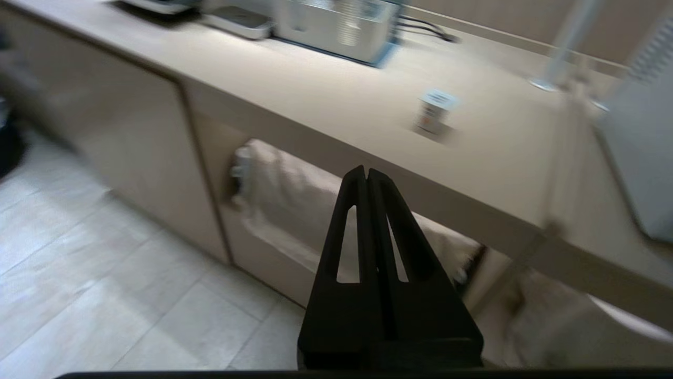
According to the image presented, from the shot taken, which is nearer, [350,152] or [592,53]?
[350,152]

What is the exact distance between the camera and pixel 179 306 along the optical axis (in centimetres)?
130.5

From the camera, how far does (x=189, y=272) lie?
4.585 ft

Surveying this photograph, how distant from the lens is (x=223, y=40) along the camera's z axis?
87.4cm

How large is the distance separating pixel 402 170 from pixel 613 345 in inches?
25.08

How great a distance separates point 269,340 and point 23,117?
6.267 feet

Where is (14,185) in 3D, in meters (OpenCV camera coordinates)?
(-1.563, -0.039, 1.640)

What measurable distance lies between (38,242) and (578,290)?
1908mm

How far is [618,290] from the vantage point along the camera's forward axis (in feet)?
1.731

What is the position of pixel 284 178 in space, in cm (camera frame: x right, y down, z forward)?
(-16.0, -4.4, 103.8)

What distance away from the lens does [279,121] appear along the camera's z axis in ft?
2.255

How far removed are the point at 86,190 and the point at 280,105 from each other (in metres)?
1.461

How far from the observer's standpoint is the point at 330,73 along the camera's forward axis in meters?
0.802

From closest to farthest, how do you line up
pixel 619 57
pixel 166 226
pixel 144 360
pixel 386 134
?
1. pixel 386 134
2. pixel 619 57
3. pixel 144 360
4. pixel 166 226

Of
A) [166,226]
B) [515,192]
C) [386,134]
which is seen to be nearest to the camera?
[515,192]

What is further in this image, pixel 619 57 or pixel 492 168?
pixel 619 57

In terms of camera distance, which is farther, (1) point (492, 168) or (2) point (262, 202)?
(2) point (262, 202)

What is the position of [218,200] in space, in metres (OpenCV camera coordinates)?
(-0.396, 0.025, 1.136)

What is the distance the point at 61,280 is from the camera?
1.348 m

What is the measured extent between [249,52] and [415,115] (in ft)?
1.452

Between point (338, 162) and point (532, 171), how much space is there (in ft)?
1.172

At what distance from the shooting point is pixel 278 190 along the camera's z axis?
3.468ft

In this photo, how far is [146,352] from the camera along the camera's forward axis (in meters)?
1.191
